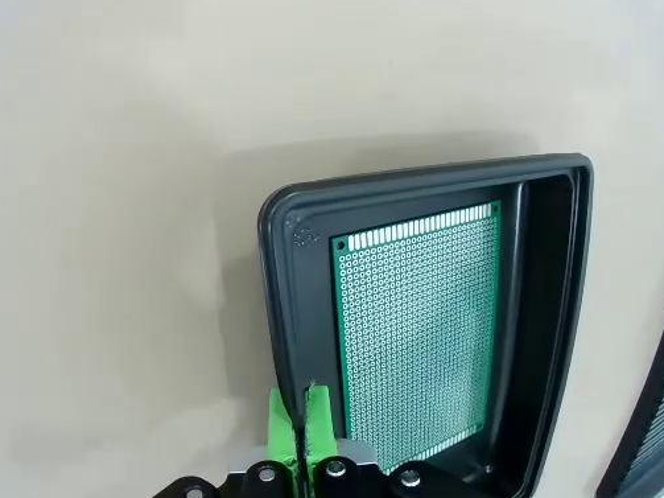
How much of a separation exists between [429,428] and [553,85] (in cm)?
15.8

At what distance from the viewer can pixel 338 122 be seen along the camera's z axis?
15.0 cm

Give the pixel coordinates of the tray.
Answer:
[555,350]

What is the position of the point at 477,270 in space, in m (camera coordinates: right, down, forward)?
(0.055, 0.008, 0.174)

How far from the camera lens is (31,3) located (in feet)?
0.324

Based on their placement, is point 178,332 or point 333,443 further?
point 178,332

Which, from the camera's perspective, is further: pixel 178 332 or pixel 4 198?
pixel 178 332

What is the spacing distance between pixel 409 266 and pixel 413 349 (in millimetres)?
33

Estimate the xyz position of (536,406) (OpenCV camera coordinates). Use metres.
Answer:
(0.091, 0.068, 0.190)

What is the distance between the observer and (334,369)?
0.511 feet

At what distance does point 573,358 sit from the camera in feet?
0.853

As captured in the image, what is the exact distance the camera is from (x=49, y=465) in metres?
0.140

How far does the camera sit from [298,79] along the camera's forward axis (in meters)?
0.140

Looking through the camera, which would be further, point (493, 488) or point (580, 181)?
point (493, 488)

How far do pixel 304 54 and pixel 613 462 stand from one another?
17.20 inches

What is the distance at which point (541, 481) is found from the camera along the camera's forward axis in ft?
0.990

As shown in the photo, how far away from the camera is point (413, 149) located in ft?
0.542
